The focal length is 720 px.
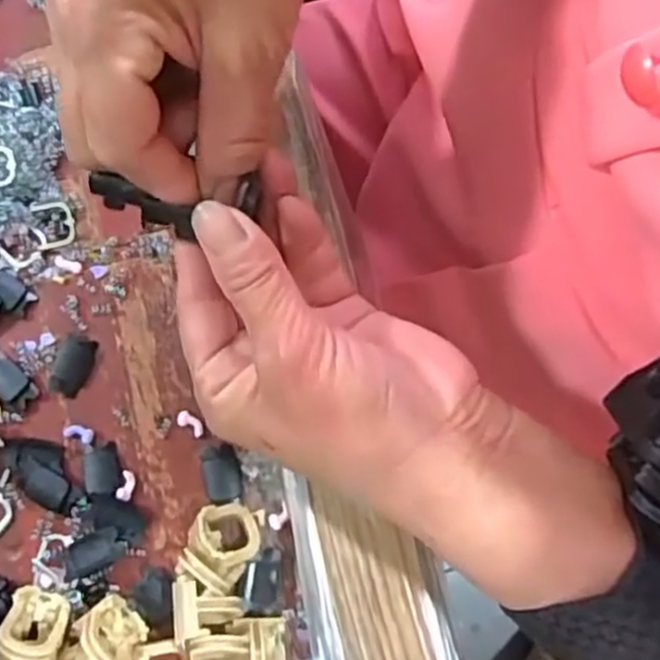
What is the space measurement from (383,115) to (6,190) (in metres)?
0.226

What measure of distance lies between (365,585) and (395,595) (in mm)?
11

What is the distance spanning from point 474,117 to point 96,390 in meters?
0.194

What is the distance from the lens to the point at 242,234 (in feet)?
0.686

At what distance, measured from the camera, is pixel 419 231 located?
1.208ft

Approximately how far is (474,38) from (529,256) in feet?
0.318

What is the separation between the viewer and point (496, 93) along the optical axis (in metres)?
0.305

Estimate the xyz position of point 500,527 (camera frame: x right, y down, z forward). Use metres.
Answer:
(0.045, 0.054, 0.211)

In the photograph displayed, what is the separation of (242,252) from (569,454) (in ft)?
0.377

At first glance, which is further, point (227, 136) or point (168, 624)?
point (168, 624)

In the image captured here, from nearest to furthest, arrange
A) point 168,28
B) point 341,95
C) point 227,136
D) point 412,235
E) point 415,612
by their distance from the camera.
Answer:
point 168,28 → point 227,136 → point 415,612 → point 412,235 → point 341,95

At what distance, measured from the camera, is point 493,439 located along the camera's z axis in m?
0.222

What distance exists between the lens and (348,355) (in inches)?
8.14

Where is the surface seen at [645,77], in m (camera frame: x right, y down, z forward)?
(0.064, -0.052, 0.164)

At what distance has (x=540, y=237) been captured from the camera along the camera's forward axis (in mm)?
287

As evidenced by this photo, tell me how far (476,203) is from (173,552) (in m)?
0.190

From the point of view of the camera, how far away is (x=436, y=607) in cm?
26.0

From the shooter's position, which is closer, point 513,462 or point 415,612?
point 513,462

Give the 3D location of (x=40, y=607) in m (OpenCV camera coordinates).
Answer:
(-0.105, 0.101, 0.248)

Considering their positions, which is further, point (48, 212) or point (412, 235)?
point (412, 235)

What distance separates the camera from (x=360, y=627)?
260 mm

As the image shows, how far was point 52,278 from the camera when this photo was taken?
28.1cm

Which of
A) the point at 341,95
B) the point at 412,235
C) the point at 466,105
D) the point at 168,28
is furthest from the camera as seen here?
the point at 341,95
